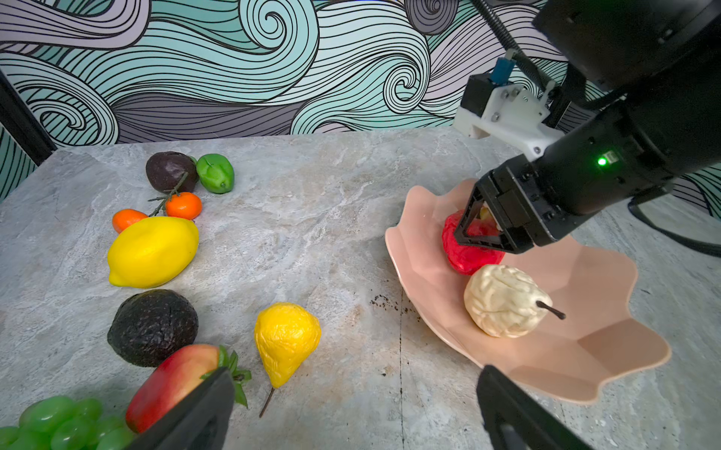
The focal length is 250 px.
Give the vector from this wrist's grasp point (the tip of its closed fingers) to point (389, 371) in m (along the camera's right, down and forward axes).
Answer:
(0.033, 0.071, 0.142)

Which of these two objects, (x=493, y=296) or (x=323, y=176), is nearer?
(x=493, y=296)

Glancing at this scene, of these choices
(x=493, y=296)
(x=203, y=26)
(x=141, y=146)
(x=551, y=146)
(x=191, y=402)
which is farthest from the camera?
(x=141, y=146)

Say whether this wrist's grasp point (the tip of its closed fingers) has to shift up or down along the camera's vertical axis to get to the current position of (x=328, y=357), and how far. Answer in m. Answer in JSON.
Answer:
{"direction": "down", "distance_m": 0.061}

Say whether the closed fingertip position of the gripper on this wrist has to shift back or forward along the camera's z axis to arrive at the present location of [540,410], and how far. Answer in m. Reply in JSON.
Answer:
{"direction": "back", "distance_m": 0.024}

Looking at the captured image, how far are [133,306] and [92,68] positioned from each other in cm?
47.1

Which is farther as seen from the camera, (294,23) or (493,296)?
(294,23)

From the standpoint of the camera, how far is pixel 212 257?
12.33 inches

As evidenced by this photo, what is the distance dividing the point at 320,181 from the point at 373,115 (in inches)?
10.74

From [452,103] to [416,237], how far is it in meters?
0.50

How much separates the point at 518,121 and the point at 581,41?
0.258ft

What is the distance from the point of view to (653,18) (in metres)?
0.12

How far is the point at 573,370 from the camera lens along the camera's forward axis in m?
0.21

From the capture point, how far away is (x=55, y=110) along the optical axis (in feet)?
1.48

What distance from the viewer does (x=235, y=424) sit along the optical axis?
0.20 meters

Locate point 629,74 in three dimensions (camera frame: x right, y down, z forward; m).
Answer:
(0.141, -0.076, 0.130)

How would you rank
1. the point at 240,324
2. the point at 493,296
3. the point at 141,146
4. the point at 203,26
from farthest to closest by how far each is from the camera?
the point at 141,146 > the point at 203,26 > the point at 240,324 > the point at 493,296

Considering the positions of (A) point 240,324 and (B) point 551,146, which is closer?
(B) point 551,146

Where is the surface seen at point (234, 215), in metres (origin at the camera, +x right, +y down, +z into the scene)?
(-0.175, -0.022, 0.367)

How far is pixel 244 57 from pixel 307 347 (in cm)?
51.0

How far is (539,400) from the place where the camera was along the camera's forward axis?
0.23 metres

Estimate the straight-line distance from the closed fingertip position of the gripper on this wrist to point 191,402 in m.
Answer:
0.05

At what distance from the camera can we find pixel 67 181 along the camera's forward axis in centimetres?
39.4

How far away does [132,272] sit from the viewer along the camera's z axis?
24.4 cm

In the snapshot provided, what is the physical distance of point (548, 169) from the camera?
0.19 metres

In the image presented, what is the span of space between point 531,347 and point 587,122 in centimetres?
18.7

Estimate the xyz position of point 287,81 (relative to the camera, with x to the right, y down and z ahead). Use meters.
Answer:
(-0.141, -0.290, 0.524)
